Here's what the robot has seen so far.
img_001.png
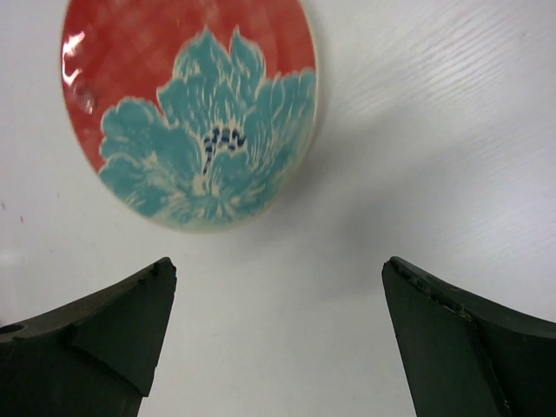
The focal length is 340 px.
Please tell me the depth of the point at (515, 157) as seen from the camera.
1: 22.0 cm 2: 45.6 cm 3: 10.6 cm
1
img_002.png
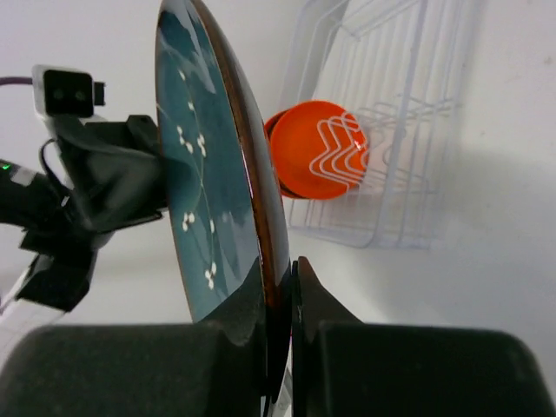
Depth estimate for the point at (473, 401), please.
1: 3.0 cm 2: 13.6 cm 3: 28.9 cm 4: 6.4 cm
1
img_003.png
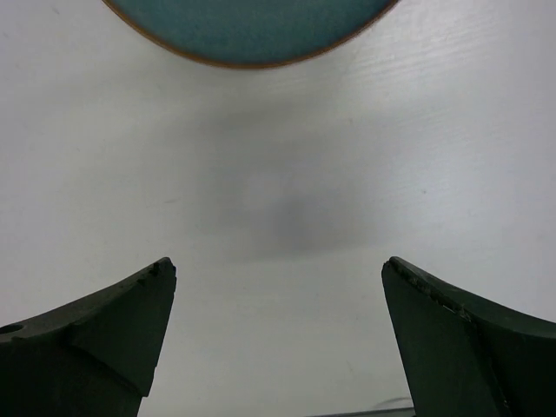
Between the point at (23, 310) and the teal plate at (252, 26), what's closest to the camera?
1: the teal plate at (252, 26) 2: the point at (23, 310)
1
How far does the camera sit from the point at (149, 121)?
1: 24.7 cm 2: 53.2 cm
1
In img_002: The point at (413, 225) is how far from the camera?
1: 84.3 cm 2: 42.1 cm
2
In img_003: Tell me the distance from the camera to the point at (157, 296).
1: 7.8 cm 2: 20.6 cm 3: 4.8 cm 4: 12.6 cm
4
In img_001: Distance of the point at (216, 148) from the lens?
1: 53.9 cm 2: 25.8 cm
2
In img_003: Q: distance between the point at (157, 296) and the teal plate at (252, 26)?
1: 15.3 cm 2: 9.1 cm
1
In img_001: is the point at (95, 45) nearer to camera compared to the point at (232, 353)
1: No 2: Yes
2
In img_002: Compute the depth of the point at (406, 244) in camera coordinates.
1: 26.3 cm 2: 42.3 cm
2
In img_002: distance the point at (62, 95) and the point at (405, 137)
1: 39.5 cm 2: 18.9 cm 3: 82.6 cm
1
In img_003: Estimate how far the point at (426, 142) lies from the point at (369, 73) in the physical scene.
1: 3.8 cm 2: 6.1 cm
2
